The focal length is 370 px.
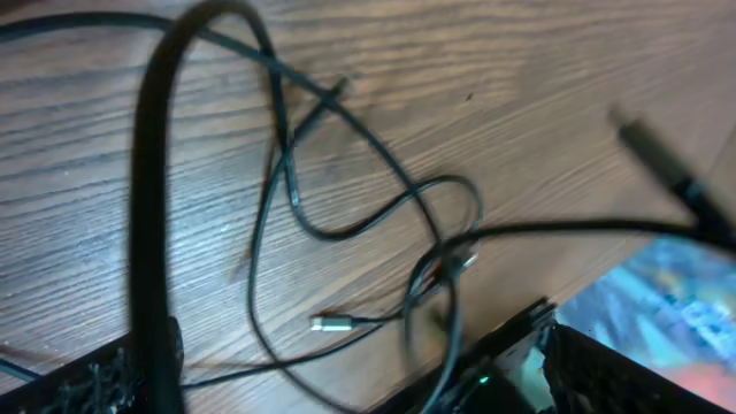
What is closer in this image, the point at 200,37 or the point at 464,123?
the point at 200,37

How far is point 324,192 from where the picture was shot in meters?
0.21

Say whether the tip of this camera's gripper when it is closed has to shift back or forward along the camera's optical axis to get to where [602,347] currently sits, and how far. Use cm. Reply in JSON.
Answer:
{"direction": "back", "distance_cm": 1.7}

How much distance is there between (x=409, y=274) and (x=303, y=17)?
0.663 feet

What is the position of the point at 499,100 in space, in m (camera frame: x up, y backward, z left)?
(0.073, -0.255, -0.089)

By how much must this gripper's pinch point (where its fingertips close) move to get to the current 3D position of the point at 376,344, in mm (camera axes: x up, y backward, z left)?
(-84, -227, -7)

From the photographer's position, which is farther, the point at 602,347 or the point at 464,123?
the point at 464,123

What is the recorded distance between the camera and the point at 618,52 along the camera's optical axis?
0.999 ft

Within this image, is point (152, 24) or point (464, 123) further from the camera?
point (464, 123)

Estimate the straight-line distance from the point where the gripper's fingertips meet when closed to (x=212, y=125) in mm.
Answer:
118

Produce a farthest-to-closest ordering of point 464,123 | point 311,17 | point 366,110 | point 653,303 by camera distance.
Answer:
1. point 653,303
2. point 464,123
3. point 366,110
4. point 311,17

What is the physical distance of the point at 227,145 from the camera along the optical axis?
0.17 meters

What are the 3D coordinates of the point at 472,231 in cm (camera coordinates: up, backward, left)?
(-2.0, -31.7, -8.7)

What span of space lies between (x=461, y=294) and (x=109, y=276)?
28.8 centimetres

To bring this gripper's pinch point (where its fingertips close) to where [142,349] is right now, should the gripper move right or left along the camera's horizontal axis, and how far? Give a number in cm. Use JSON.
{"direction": "left", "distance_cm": 4.7}

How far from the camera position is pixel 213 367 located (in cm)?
23.3

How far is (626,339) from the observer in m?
0.88

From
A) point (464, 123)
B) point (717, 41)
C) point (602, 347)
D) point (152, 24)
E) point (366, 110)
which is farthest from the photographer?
point (717, 41)

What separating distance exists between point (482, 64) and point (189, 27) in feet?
0.54

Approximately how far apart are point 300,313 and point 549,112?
0.793 ft

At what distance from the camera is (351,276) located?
26.2 centimetres

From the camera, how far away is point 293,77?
6.75 inches

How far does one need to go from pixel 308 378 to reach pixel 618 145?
37.9 cm

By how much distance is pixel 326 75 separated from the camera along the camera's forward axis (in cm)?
17.9

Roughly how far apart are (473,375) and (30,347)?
0.36 meters

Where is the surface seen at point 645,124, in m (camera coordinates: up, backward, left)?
(0.090, -0.401, -0.299)

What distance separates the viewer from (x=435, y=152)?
0.807ft
